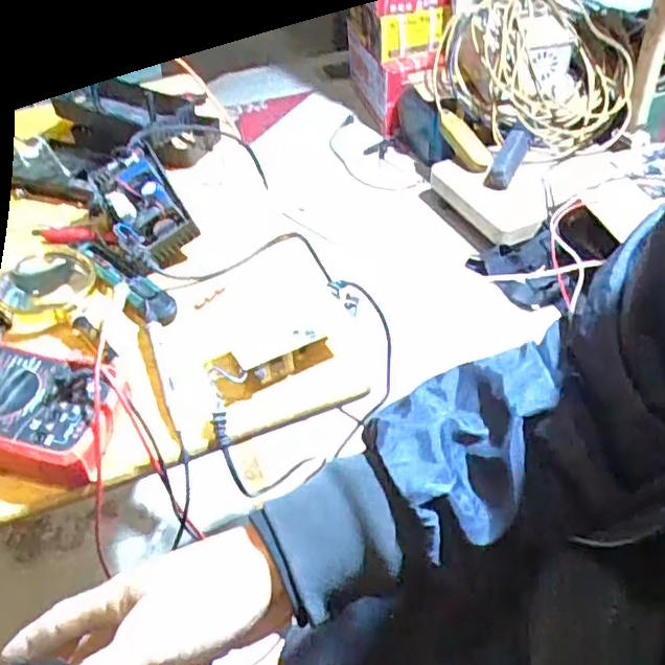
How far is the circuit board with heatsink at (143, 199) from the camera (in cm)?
62.6
